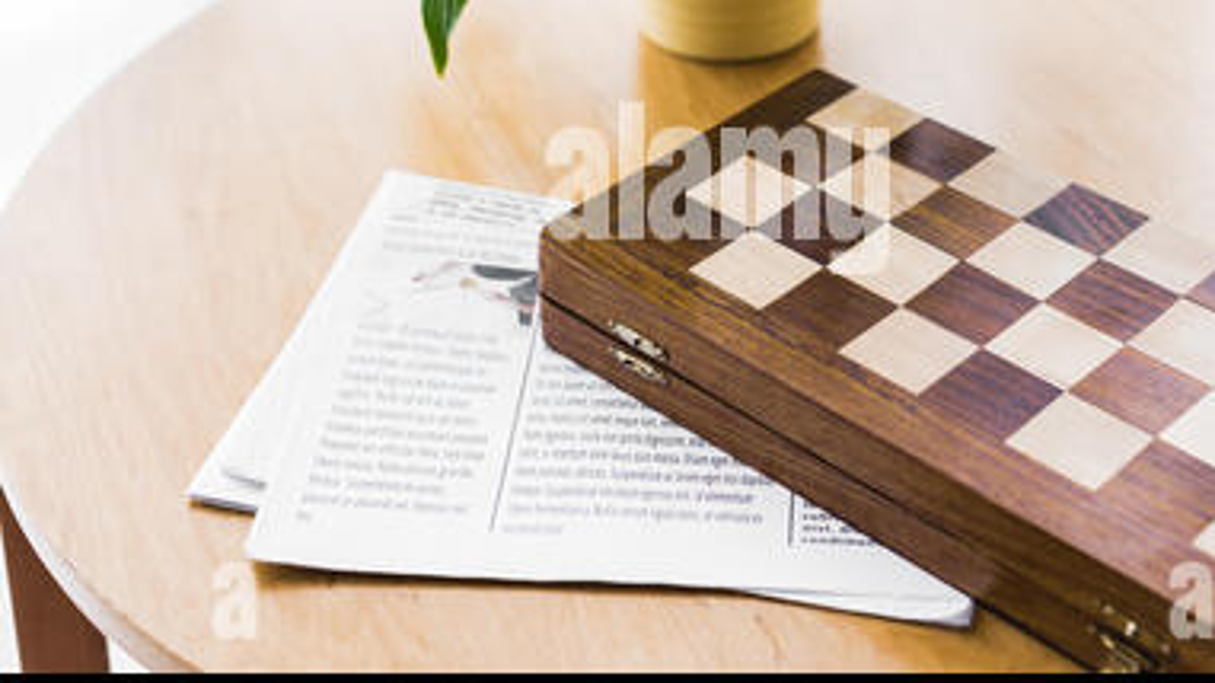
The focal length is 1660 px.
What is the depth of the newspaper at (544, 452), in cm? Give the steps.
Edges: (190, 496), (913, 564)
True size ≈ 33.5 cm
Size in the image = √((913 − 190)² + (564 − 496)²) = 726 px
Depth = focal length × true size / size in the image = 1660 × 33.5 / 726 = 76.6 cm
